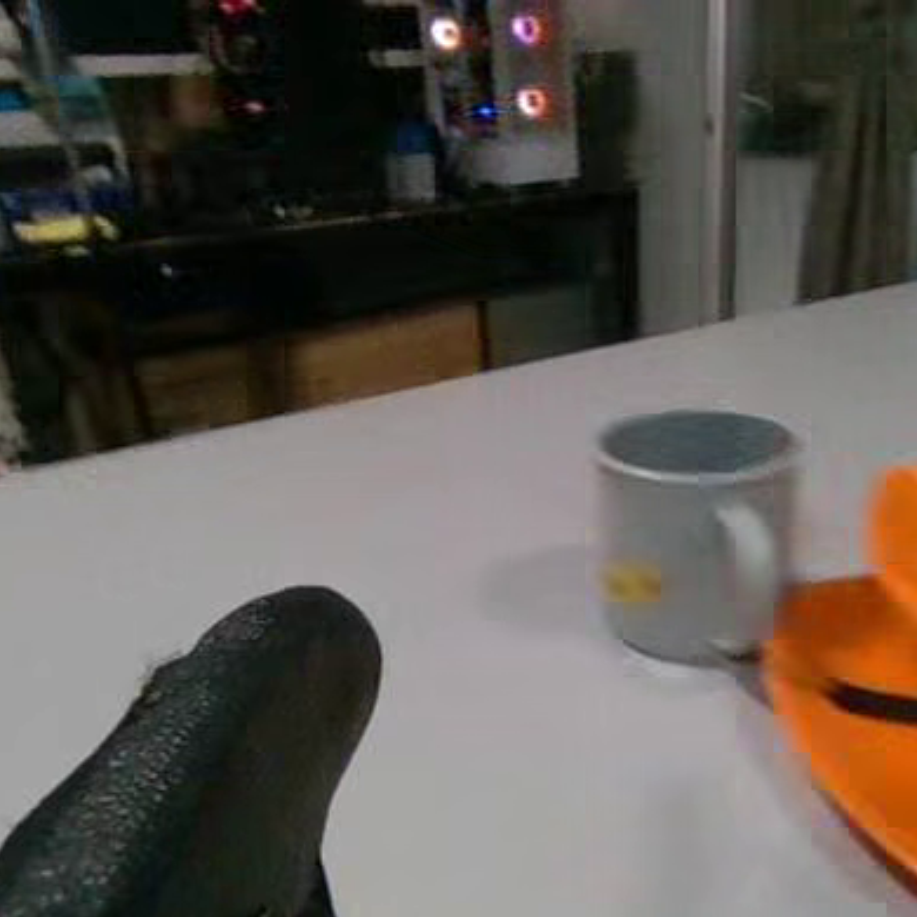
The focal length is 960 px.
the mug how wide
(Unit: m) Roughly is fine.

0.07

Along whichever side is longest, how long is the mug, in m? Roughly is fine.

0.10

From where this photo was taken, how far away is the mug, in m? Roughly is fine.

0.33

